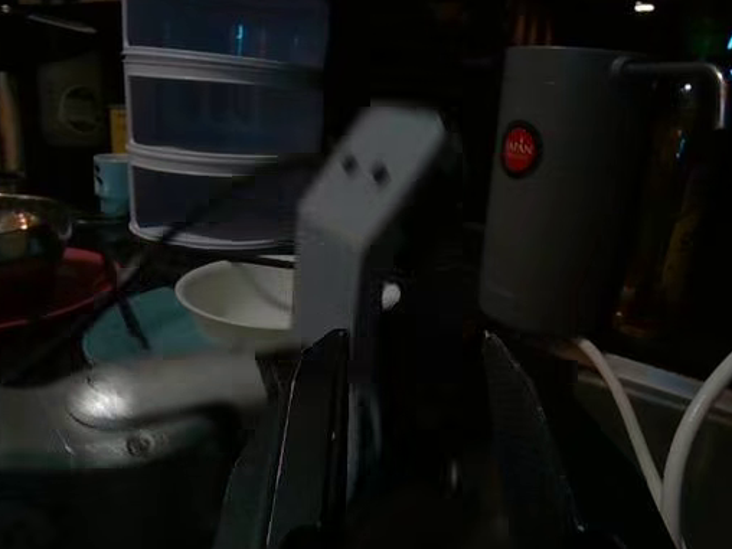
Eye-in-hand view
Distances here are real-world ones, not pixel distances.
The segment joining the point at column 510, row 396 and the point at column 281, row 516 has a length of 4.1 cm.
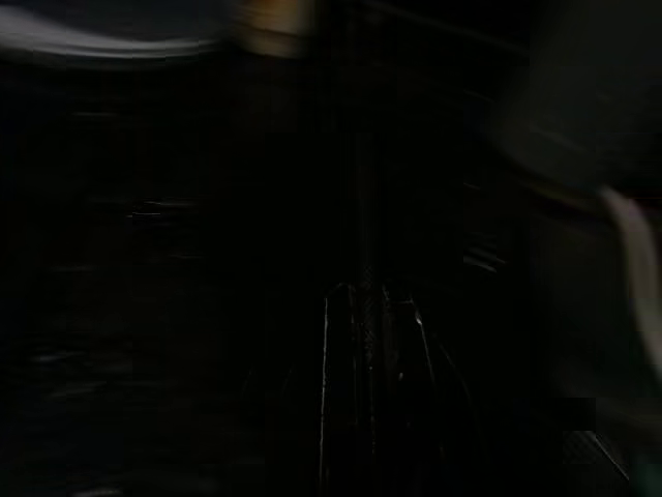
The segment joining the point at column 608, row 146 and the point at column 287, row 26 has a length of 26.7 cm.
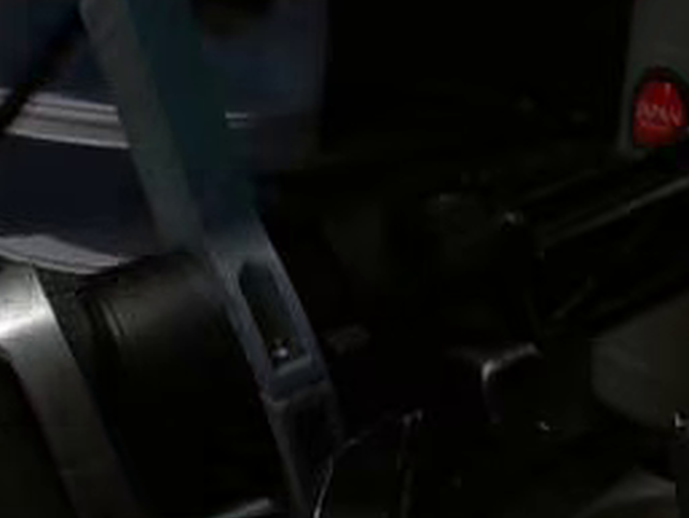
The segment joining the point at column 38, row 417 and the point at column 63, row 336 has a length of 1.2 cm.
